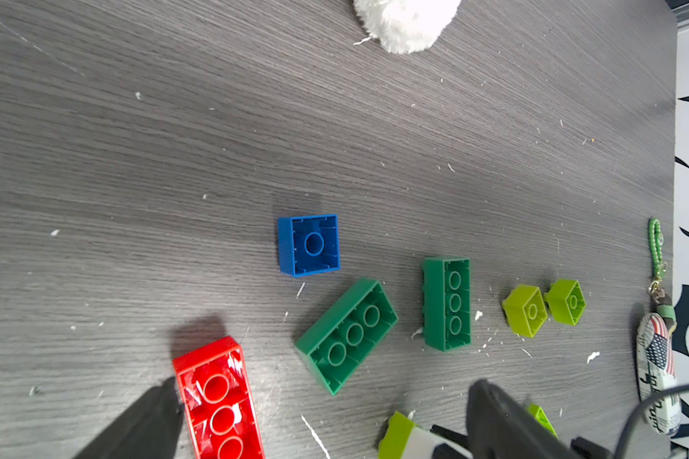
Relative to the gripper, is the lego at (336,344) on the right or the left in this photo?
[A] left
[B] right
B
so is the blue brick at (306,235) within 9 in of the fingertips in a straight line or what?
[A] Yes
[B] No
A
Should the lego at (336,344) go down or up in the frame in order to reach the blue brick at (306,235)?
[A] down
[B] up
B
